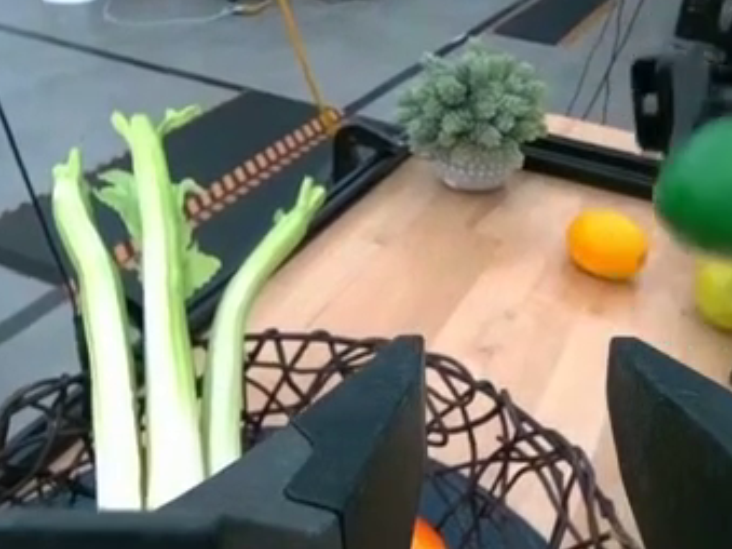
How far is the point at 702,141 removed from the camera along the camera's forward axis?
0.29 metres

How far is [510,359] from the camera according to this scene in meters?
0.53

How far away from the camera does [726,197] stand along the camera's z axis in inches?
10.76

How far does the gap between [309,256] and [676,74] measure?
1.232 ft

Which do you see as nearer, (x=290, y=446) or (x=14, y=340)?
(x=290, y=446)

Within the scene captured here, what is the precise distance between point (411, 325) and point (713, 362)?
0.790ft

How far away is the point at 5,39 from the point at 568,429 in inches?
155.20

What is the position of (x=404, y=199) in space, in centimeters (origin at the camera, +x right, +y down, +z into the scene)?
(4.3, -7.8, 73.1)

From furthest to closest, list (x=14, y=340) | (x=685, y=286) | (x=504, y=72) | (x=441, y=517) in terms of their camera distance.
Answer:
(x=14, y=340)
(x=504, y=72)
(x=685, y=286)
(x=441, y=517)

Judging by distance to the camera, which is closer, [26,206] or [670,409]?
[670,409]

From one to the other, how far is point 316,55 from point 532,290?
3.26 m

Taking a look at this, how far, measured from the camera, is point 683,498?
75 millimetres

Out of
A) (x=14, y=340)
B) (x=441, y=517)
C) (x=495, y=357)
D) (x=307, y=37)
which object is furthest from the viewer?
(x=307, y=37)

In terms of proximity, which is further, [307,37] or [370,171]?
[307,37]

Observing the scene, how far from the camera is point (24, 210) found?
2.35 meters

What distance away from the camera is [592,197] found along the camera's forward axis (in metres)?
0.74

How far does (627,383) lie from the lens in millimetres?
92

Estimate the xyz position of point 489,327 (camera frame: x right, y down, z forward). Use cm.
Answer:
(10.1, 4.3, 56.1)

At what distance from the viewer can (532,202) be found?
2.395ft

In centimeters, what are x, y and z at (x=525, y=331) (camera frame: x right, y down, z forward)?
(13.0, 4.6, 55.5)

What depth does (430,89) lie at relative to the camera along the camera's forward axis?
677 millimetres

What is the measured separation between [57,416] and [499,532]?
0.22 m
